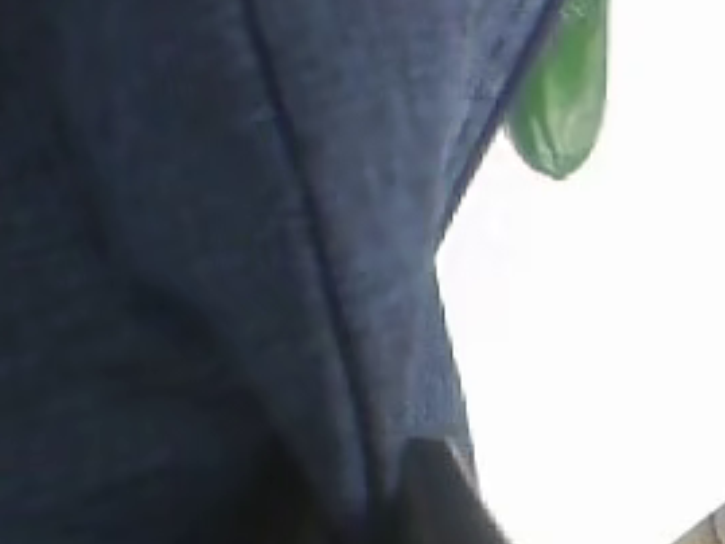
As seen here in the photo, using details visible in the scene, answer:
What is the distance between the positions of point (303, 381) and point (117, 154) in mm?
28

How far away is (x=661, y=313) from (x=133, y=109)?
351 millimetres

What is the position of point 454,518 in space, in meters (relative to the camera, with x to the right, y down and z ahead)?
(0.007, 0.018, 0.101)

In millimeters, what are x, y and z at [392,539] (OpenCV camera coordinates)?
(2, 20, 101)

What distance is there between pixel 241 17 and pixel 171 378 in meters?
0.035

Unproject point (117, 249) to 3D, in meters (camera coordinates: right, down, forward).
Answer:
(-0.023, -0.002, 0.123)

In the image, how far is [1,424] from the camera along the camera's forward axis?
127 millimetres

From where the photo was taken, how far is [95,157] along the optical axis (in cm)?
12.2

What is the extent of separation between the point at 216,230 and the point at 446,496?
1.16 inches

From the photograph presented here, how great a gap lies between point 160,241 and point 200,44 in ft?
0.060

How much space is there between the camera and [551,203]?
1.380ft

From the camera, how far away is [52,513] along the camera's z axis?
0.418 feet

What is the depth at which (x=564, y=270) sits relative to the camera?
42.3 cm

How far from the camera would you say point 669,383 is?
17.62 inches

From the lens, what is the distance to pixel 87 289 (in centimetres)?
12.7

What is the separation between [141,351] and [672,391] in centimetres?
34.7

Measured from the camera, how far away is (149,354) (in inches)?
4.93

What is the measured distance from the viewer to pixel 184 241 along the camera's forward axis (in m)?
0.116
